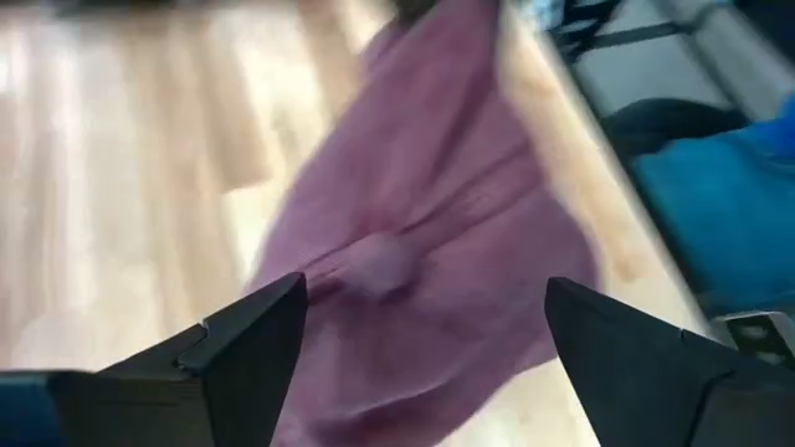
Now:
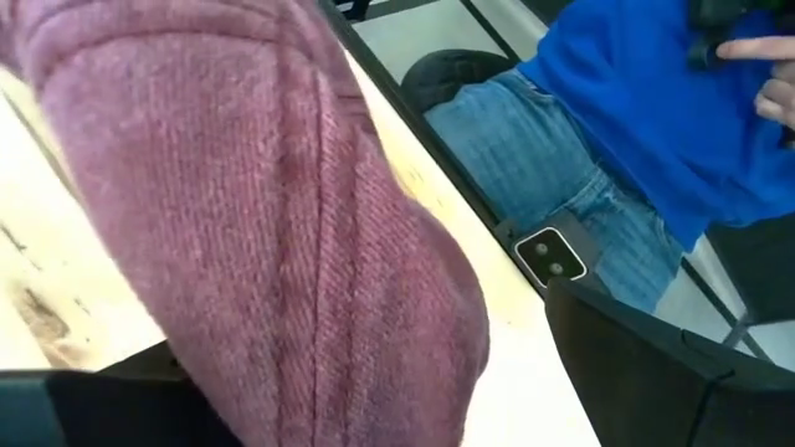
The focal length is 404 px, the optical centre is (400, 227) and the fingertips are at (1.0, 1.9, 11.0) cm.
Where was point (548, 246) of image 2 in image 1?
[768, 330]
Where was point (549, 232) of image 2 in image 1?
[766, 318]
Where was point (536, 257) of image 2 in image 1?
[745, 339]
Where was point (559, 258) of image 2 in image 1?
[779, 348]
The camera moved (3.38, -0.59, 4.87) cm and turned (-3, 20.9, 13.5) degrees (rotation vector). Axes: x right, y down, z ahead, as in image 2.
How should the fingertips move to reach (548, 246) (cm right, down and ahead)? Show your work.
In image 1: (768, 330)
Lens distortion: small, but there's too little parallax to triangulate reliably
Depth by eye ≈ 29.0 cm
Right of the camera = (x − centre x) × depth / focal length = (548 − 400) × 29.0 / 404 = 10.6 cm
Down from the camera = (y − centre y) × depth / focal length = (246 − 227) × 29.0 / 404 = 1.4 cm
From the fingertips = (right, down, depth) − fingertips = (10.6, 1.4, 29.0) − (1.0, 1.9, 11.0) = (9.6, -0.5, 18.0) cm
If I closed now, would that point be between the fingertips? no
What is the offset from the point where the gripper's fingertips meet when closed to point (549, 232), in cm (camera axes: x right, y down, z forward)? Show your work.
In image 1: (766, 318)
Lens distortion: small, but there's too little parallax to triangulate reliably
Depth by eye ≈ 28.4 cm
Right of the camera = (x − centre x) × depth / focal length = (549 − 400) × 28.4 / 404 = 10.5 cm
Down from the camera = (y − centre y) × depth / focal length = (232 − 227) × 28.4 / 404 = 0.4 cm
From the fingertips = (right, down, depth) − fingertips = (10.5, 0.4, 28.4) − (1.0, 1.9, 11.0) = (9.5, -1.5, 17.4) cm
If I closed now, would that point be between the fingertips? no
